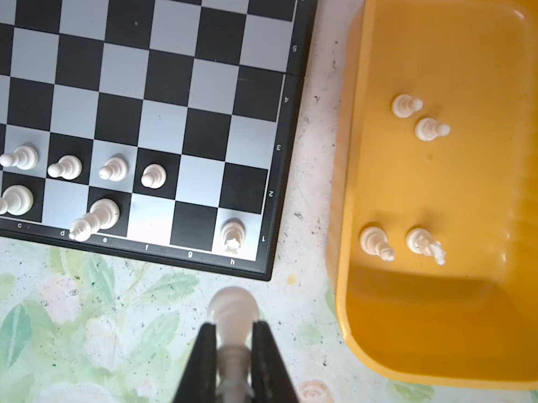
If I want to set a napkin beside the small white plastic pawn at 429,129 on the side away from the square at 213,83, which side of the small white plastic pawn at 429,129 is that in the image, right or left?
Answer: right
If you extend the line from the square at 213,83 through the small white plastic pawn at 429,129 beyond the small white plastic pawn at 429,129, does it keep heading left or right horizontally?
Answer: right
